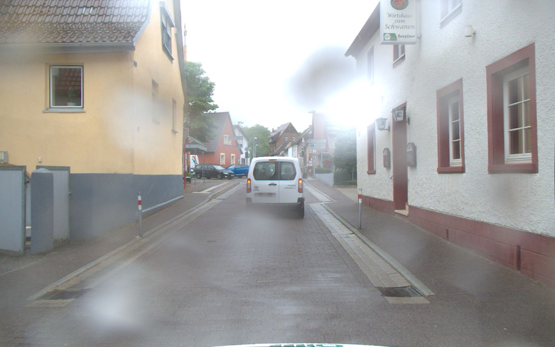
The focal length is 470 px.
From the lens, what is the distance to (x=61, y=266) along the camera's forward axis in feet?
24.6

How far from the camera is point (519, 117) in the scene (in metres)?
7.16

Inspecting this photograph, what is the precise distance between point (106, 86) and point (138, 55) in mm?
1225

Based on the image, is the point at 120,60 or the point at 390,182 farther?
the point at 390,182

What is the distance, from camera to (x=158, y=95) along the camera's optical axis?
50.3ft

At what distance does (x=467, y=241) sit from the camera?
8268mm

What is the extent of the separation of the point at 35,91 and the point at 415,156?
9.62 m

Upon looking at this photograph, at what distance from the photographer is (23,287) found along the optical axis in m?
6.23

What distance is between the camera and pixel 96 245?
925 cm

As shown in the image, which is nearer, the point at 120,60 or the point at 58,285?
the point at 58,285

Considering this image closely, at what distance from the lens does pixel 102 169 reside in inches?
487

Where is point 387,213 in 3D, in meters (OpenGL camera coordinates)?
(3.07, -1.20, -13.63)

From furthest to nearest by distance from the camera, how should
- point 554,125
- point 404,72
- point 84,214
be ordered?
point 404,72, point 84,214, point 554,125

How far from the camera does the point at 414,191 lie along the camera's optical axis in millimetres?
11250

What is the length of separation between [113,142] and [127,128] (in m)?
0.51

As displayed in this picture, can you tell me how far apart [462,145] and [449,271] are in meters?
3.12

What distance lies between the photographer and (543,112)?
583cm

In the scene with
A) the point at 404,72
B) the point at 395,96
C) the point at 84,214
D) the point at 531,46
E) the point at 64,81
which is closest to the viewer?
the point at 531,46

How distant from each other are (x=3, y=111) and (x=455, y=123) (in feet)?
36.7

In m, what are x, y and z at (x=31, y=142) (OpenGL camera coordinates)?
(-6.61, 0.71, -12.30)

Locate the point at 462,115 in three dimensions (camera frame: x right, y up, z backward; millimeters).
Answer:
(3468, 1016, -8985)

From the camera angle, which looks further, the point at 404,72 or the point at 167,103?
the point at 167,103

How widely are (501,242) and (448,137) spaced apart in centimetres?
290
